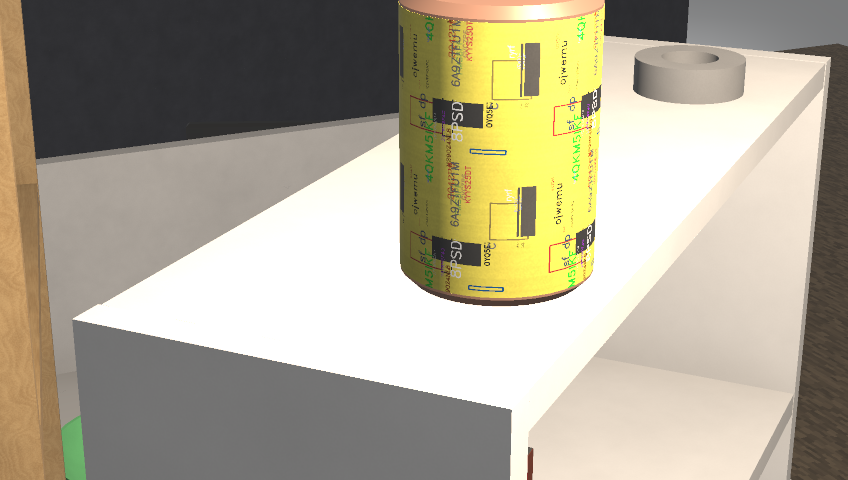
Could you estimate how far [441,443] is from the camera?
0.475 meters

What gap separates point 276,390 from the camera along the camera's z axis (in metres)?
0.497

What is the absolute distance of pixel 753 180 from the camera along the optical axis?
93.9cm

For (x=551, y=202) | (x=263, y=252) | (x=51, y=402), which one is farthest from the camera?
(x=51, y=402)

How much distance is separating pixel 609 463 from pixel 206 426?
1.377 feet

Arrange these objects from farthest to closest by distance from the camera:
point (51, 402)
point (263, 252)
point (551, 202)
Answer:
point (51, 402)
point (263, 252)
point (551, 202)

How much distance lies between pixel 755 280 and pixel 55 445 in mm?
588

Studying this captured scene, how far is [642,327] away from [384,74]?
12.050ft

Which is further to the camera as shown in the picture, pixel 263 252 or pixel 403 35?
pixel 263 252

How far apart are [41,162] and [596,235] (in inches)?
38.78

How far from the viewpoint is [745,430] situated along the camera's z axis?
0.925 meters

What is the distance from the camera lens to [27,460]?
720mm

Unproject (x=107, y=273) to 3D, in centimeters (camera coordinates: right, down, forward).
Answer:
(-33.0, 3.5, 154.2)

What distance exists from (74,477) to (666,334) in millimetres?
578

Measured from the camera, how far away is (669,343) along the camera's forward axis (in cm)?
100.0

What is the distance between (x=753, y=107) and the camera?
80.0 centimetres

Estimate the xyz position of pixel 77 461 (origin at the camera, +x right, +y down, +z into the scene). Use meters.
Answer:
(-0.309, 0.198, 1.321)

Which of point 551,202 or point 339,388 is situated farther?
point 551,202

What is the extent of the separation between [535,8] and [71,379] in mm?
1138

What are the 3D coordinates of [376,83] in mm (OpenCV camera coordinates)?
(-148, -487, 4604)

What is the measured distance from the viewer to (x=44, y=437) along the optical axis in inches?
47.30

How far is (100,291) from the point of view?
1544 mm

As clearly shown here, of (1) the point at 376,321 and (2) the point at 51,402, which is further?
(2) the point at 51,402
